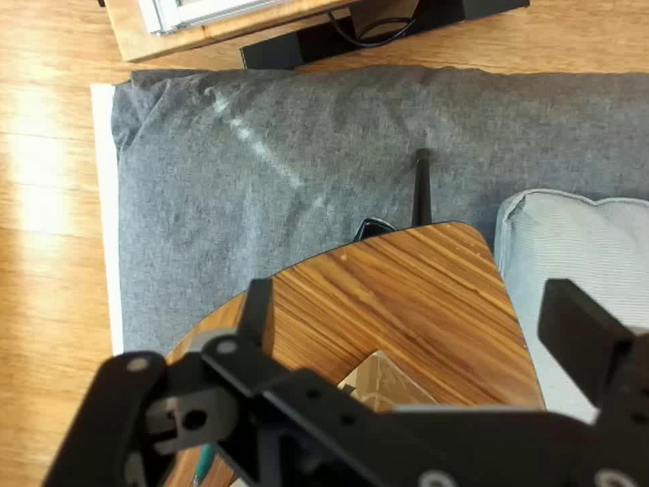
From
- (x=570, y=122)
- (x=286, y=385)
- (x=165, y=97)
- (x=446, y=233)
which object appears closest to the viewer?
(x=286, y=385)

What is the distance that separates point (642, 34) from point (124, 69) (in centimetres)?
119.6

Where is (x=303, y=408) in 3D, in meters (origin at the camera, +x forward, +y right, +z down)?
(0.088, -0.004, 0.029)

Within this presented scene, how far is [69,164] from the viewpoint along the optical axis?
1318mm

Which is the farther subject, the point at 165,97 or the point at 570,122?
the point at 165,97

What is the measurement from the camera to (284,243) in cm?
83.5

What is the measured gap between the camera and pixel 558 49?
111.9cm

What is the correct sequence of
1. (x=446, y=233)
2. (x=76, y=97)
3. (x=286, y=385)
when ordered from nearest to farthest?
1. (x=286, y=385)
2. (x=446, y=233)
3. (x=76, y=97)

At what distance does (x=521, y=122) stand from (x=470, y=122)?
0.079 metres

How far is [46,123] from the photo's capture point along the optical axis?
4.244 feet

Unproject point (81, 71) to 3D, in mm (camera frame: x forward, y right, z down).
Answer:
(1249, -617, -437)

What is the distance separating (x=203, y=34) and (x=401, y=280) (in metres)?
0.357

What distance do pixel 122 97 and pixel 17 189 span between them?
71.0cm

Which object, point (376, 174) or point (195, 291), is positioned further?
point (195, 291)

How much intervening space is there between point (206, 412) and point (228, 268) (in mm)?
776

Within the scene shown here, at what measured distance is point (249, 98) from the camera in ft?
2.739

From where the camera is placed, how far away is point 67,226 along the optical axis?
4.491 ft

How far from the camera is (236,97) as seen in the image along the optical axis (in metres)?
0.837

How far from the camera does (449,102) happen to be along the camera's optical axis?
31.79 inches

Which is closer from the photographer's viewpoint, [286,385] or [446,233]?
[286,385]

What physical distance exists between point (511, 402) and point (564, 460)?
317 millimetres

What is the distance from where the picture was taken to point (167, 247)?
877 millimetres

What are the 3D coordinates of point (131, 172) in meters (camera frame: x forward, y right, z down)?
(0.855, -0.335, -0.123)
